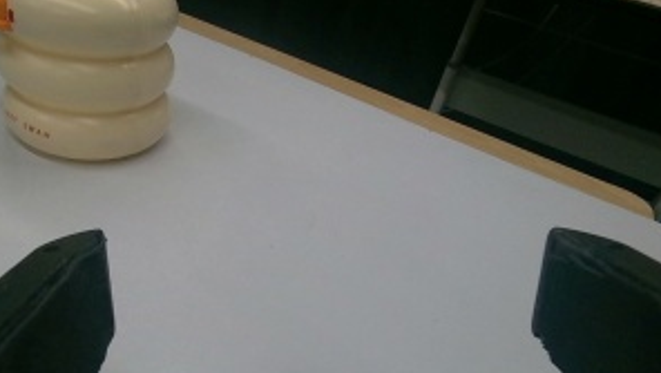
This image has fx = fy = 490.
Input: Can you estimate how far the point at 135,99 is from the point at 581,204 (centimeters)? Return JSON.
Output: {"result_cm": 34.4}
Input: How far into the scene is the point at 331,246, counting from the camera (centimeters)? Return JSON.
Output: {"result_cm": 27.8}
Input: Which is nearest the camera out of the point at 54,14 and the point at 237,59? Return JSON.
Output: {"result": "point at 54,14"}
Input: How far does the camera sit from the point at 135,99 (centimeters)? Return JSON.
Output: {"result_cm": 27.3}
